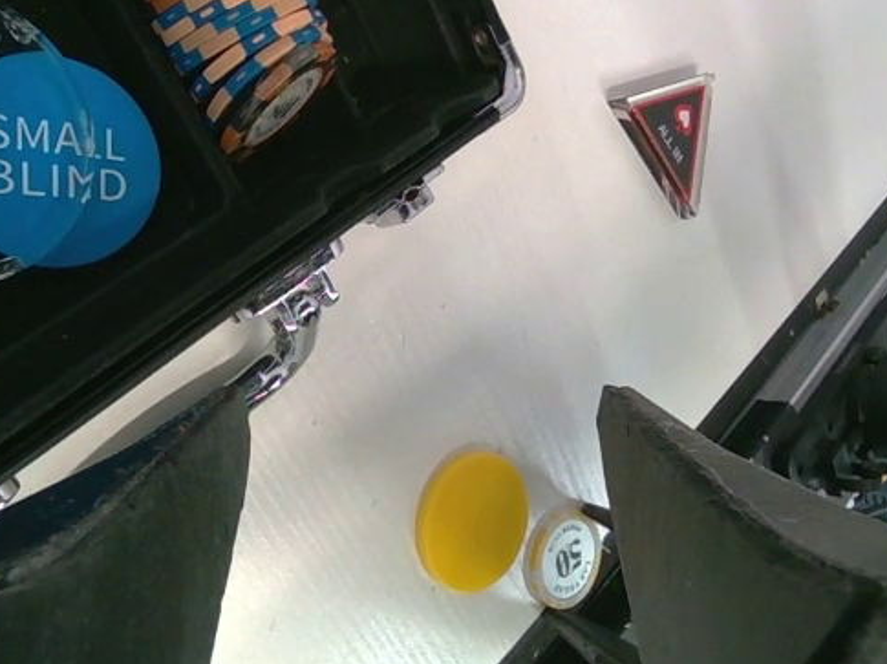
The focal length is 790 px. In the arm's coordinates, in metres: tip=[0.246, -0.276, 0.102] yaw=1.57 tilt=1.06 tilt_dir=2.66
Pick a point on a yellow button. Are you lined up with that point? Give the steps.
Yellow button: pixel (474, 507)
Where the gripper would land, going straight down: (213, 373)
Gap right in the image ≈ 0.097 m
Gap up in the image ≈ -0.054 m
Image right, in the arm's axes = (cos(yaw), sin(yaw)) = (cos(1.57), sin(1.57)) = (0.001, 1.000)
Image up, in the arm's axes = (-sin(yaw), cos(yaw)) = (-1.000, 0.001)
Move = gap right · image right + gap up · image up = 0.097 · (0.001, 1.000) + (-0.054) · (-1.000, 0.001) = (0.054, 0.097) m
Goal = tip + move = (0.246, -0.276) + (0.054, 0.097) = (0.300, -0.179) m
Distance to move = √(0.054² + 0.097²) = 0.111 m
Lined up (within 0.02 m)? 0.111 ≥ 0.02, so no
